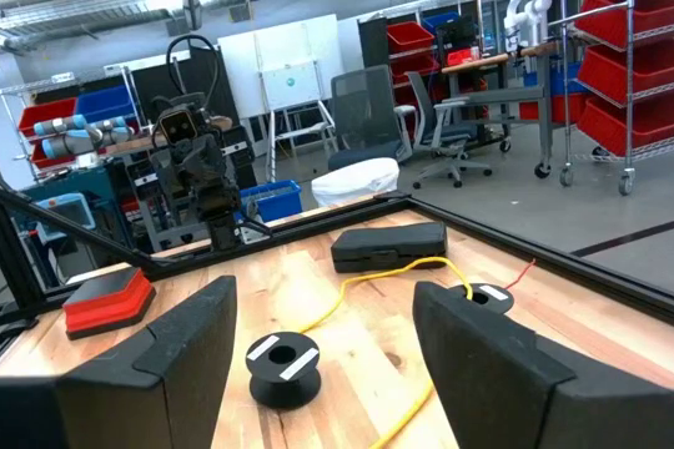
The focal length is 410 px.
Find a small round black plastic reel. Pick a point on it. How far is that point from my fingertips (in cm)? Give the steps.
Where the fingertips would meet: at (330, 295), depth: about 10.9 cm
Small round black plastic reel: at (283, 353), depth: about 37.9 cm
Forward = object depth - fingertip depth = 37.9 - 10.9 = 27.0 cm
Right of the fingertips: about -1.7 cm
Down from the fingertips: about 10.0 cm
Distance = sqrt(forward^2 + right^2 + down^2) = sqrt(27.0^2 + (-1.7)^2 + 10.0^2) = 28.8 cm
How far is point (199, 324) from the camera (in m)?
0.076
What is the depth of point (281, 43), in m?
4.607
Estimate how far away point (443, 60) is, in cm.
403.6
